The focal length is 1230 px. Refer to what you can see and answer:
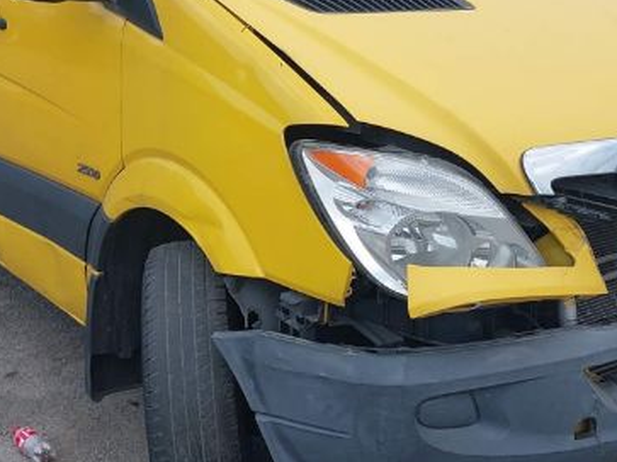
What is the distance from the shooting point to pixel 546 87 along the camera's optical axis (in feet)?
9.91

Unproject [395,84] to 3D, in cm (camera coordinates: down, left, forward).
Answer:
(-35, -20, 290)

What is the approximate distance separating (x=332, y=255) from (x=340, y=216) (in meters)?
0.09

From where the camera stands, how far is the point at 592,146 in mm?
2883

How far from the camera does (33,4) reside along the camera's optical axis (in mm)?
3884

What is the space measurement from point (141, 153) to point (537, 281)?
4.02 feet

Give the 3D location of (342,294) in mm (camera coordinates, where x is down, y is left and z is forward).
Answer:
(142, -76, 2806)

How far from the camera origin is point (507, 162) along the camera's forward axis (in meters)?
2.82

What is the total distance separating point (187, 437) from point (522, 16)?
57.1 inches

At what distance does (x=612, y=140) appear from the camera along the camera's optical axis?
291 cm

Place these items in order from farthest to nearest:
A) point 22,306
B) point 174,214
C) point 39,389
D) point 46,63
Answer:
point 22,306 → point 39,389 → point 46,63 → point 174,214

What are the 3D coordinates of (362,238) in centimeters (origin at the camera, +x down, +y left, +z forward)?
(2, -12, 280)

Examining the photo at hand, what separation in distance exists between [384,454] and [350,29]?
104 cm

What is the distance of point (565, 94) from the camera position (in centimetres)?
301

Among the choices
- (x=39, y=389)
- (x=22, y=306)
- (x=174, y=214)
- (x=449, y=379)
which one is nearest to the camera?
(x=449, y=379)

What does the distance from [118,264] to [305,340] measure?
990 millimetres

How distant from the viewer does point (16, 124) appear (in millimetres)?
4194

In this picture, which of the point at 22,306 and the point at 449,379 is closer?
the point at 449,379

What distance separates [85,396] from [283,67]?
2000 mm

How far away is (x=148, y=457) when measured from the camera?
374cm

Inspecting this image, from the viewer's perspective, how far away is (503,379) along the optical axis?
9.12ft

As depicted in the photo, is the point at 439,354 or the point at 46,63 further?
the point at 46,63

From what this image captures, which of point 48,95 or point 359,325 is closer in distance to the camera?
point 359,325
